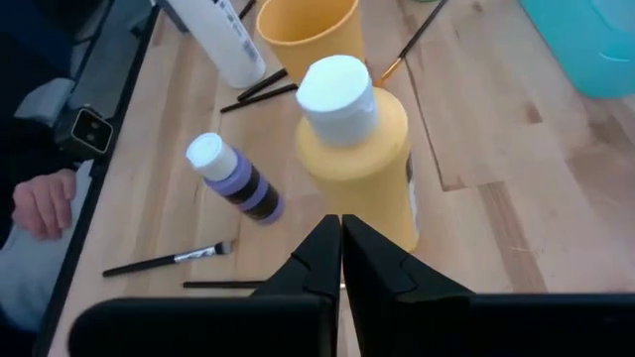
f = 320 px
Q: distance between the cup at (314,26) and the purple bottle at (234,178)? (Unit: mm) Leave out the unit.
158
Q: distance between the white bottle at (210,19) and the yellow paint bottle at (351,134)? (Unit: mm) Leave out the unit.
251
What gripper opening do I need for the purple bottle at (234,178)? (Unit: mm) Leave out the unit.
31
Which is closer to where the photo was taken from, the yellow paint bottle at (351,134) or the white bottle at (210,19)?
yellow paint bottle
closer to camera: the purple bottle at (234,178) or the cup at (314,26)?
purple bottle
